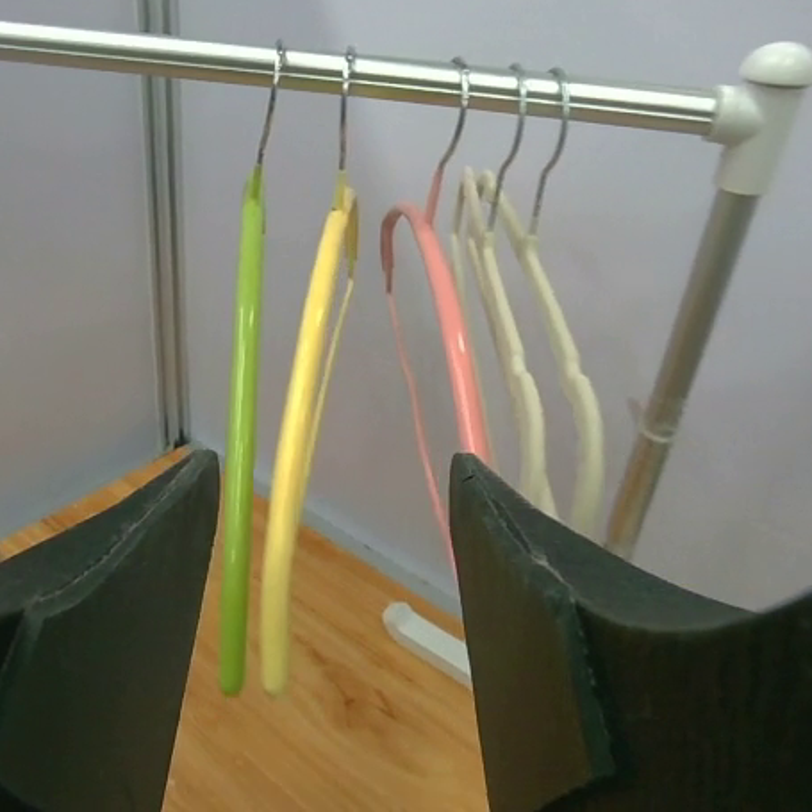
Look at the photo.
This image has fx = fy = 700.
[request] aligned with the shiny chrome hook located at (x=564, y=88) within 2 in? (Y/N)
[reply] N.
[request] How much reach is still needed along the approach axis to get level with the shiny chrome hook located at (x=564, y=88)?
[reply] Close to 0.232 m.
